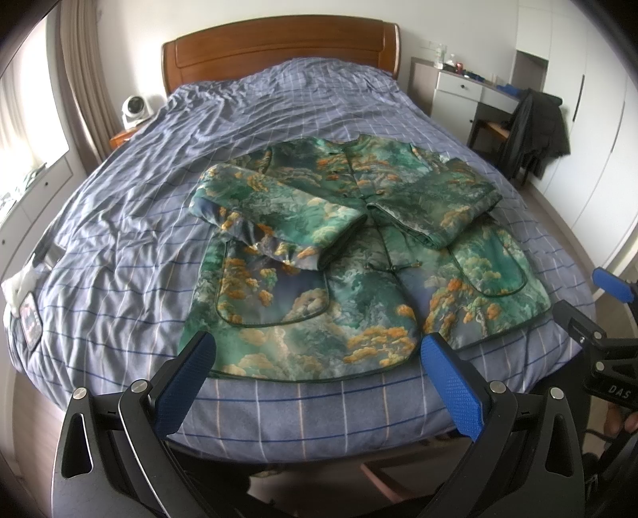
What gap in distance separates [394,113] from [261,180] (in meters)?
0.878

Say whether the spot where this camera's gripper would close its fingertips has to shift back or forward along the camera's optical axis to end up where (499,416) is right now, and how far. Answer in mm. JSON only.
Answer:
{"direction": "back", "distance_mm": 82}

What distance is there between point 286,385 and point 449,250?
0.962 ft

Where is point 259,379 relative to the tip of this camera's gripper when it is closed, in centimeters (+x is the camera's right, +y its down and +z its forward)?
(-6.0, 8.6, 10.3)

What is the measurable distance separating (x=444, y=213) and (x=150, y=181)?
2.126 feet

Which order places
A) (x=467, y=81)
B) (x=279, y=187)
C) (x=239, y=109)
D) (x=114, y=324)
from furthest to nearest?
(x=467, y=81) > (x=239, y=109) > (x=279, y=187) > (x=114, y=324)

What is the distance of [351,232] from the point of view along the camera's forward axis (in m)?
0.355

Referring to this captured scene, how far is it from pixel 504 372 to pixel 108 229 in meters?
0.804

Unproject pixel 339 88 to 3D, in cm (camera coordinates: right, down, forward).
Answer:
(13.1, -104.0, 120.4)

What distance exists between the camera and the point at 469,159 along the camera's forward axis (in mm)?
609

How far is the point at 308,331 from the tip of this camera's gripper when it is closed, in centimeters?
13.9

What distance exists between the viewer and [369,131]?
0.739 m

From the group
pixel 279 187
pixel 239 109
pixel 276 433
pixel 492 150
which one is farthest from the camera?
pixel 492 150

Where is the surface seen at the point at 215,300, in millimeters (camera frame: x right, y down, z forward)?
(-125, 45, 283)

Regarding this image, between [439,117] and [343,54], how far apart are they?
88.3 cm

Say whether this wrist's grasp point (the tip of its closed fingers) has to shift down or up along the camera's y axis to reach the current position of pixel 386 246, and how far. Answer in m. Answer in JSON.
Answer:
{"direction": "up", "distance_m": 0.060}

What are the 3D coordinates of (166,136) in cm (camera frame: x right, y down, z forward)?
(-63.8, -53.9, 80.6)

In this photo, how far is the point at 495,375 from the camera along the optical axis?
0.249 meters

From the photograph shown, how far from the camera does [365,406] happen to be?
24.5 centimetres

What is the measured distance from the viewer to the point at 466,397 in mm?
66

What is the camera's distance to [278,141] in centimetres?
64.2

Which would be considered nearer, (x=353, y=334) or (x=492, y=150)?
(x=353, y=334)

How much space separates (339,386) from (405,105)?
1.351 meters

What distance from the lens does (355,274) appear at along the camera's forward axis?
30.4 cm

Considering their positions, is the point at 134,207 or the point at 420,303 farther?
the point at 134,207

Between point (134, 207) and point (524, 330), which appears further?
point (134, 207)

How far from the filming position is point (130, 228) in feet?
1.390
